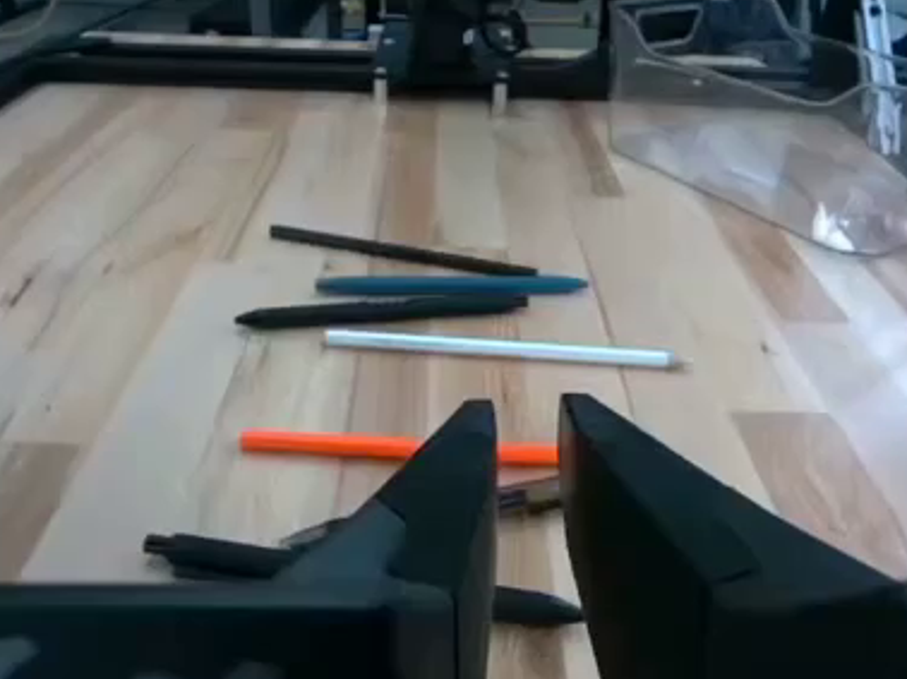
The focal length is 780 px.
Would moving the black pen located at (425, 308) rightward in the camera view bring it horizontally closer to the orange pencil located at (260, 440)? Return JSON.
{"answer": "no"}
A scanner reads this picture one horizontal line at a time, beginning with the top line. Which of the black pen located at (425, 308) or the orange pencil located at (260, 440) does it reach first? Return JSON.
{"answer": "the black pen"}
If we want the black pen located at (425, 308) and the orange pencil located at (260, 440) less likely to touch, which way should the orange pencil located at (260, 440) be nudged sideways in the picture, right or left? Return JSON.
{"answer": "left"}
